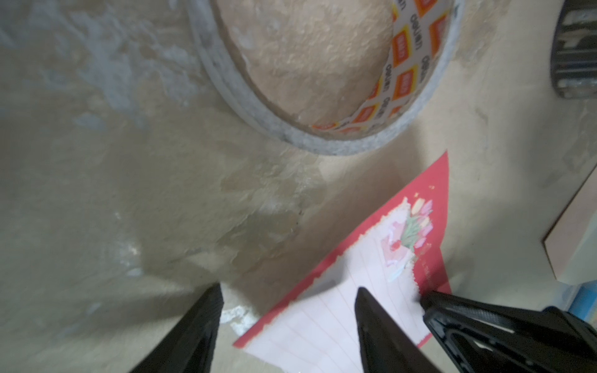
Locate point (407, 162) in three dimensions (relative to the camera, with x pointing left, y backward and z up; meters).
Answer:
(-0.068, -0.117, 0.009)

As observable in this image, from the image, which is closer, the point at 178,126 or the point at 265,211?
the point at 178,126

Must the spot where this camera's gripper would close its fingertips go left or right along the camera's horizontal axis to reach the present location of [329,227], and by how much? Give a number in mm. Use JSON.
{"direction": "right", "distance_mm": 23}

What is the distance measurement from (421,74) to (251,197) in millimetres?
79

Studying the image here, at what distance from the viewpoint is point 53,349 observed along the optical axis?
0.256ft

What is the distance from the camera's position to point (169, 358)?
60 millimetres

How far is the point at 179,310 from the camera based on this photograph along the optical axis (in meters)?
0.09

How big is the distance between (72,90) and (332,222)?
0.11 m

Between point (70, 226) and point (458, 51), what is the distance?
18.4 centimetres

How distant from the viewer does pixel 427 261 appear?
148 mm

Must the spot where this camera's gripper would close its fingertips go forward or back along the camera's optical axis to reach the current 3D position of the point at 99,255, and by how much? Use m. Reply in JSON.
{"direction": "back", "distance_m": 0.019}

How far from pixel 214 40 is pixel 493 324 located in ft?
0.72

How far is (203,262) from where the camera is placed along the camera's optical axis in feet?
0.29

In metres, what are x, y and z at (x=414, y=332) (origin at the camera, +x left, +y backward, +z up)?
(-0.103, -0.169, -0.115)

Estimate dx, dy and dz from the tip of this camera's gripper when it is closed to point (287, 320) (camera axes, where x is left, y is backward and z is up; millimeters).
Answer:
(-1, -21, -21)

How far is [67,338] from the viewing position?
0.258 ft

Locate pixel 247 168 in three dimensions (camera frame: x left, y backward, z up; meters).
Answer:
(0.016, -0.086, 0.005)

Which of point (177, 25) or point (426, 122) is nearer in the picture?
point (177, 25)

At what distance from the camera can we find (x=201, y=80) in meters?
0.07

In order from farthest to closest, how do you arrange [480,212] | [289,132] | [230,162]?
[480,212]
[230,162]
[289,132]

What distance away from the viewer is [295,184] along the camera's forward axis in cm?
9.6

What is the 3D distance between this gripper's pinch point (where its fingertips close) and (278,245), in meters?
0.02

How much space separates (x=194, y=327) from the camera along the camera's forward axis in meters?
0.07

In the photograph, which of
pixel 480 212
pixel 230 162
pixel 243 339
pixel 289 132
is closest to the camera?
pixel 289 132

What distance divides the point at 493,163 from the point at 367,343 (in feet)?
0.49

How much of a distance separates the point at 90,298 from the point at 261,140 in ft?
0.28
